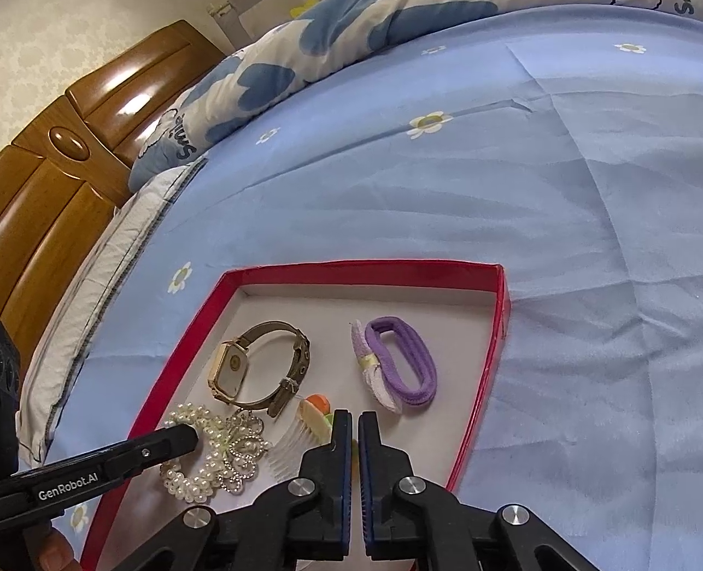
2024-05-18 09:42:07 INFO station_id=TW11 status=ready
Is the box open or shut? Open at the top
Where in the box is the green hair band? The hair band isn't green; it is purple, and it lies toward the right side of the box.
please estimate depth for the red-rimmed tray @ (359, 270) 183 mm
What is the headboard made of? The headboard seems to be made of polished wood.
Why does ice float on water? Ice floats because it is less dense than liquid water.
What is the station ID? TW11
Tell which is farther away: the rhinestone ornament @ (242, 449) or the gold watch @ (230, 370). the gold watch
